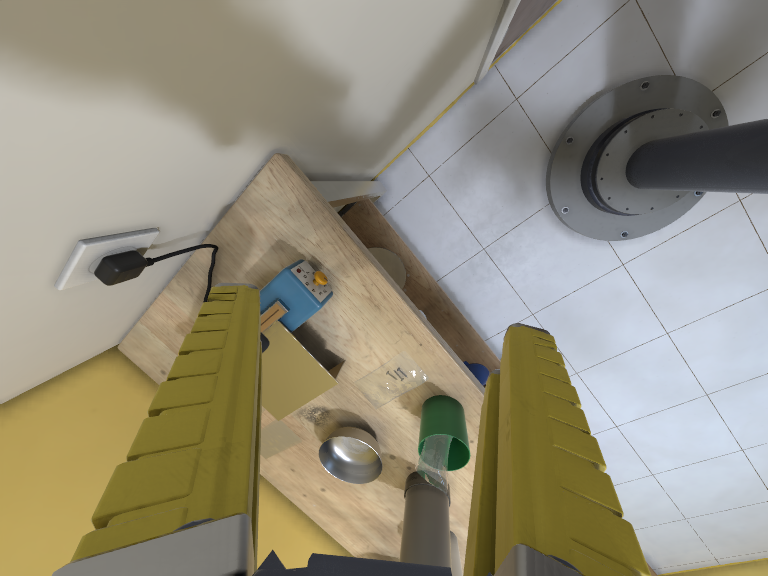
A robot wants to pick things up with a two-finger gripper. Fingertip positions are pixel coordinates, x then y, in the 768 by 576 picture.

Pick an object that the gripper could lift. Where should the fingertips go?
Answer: [[414, 424], [469, 423]]

